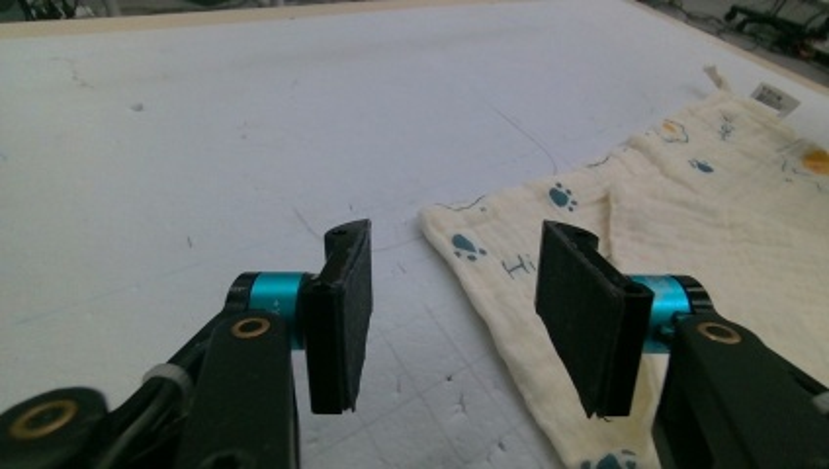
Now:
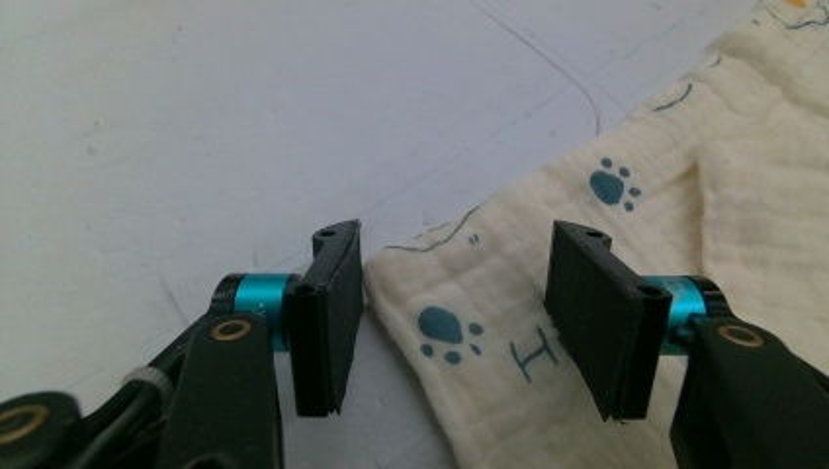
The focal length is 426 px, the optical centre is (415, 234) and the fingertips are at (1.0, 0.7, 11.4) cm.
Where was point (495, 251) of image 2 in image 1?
[495, 216]
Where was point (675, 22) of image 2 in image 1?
[603, 128]
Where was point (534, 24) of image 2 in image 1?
[519, 115]
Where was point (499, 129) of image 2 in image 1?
[496, 164]
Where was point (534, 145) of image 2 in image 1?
[517, 174]
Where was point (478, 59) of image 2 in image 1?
[483, 128]
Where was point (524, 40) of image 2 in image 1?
[513, 123]
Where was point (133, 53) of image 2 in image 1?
[267, 90]
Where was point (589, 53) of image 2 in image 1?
[551, 134]
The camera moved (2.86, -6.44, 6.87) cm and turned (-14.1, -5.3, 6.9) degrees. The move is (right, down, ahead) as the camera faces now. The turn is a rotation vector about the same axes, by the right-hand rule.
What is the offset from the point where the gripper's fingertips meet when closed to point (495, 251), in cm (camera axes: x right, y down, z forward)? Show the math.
Same point in image 1: (495, 216)
Lens distortion: small
Without the rotation = (495, 216) rotated by (14.1, 5.3, -6.9) degrees = (532, 93)
Shift in y = 93 - 251 = -158 px
Pixels from centre = 93 - 234 = -141 px
Depth = (focal length * move down - pixels from centre * move ahead) / shift = (426 * (-6.44) - (-141) * 6.87) / (-158) = (-2743.44 - (-968.67)) / (-158) = -1774.77 / (-158) = 11.2 cm
Right of the camera = (x - centre x) * depth / focal length = (495 - 415) * 11.2 / 426 = 2.1 cm
Down from the camera = (y - centre y) * depth / focal length = (251 - 234) * 11.2 / 426 = 0.4 cm
From the fingertips = (right, down, depth) - fingertips = (2.1, 0.4, 11.2) - (1.0, 0.7, 11.4) = (1.1, -0.3, -0.2) cm
Between the fingers? yes
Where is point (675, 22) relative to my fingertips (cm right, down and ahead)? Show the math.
Same point in image 1: (603, 128)
Lens distortion: small
Without the rotation = (603, 128) rotated by (14.1, 5.3, -6.9) degrees = (653, -31)
Shift in y = -31 - 22 = -53 px
Pixels from centre = -31 - 234 = -265 px
Depth = (focal length * move down - pixels from centre * move ahead) / shift = (426 * (-6.44) - (-265) * 6.87) / (-53) = (-2743.44 - (-1820.55)) / (-53) = -922.89 / (-53) = 17.4 cm
Right of the camera ~ 10.8 cm
Down from the camera ~ -8.8 cm
From the fingertips = (right, down, depth) - fingertips = (10.8, -8.8, 17.4) - (1.0, 0.7, 11.4) = (9.8, -9.5, 6.0) cm
Between the fingers? no
